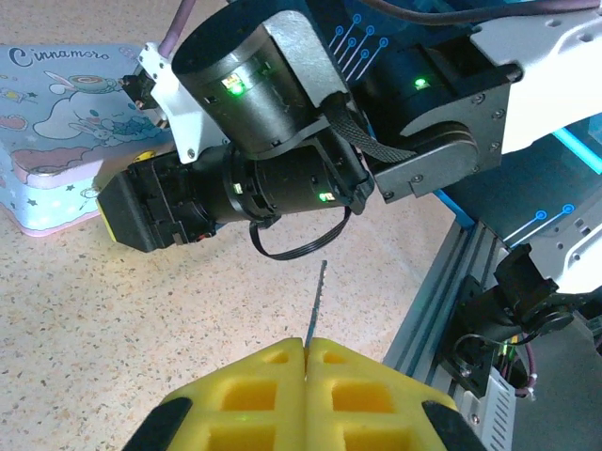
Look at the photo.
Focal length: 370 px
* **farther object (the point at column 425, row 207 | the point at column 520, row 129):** point at column 425, row 207
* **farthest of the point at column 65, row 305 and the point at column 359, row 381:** point at column 65, row 305
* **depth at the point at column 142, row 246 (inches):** 10.3
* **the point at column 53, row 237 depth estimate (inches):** 11.3
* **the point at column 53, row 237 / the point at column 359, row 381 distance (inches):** 11.8
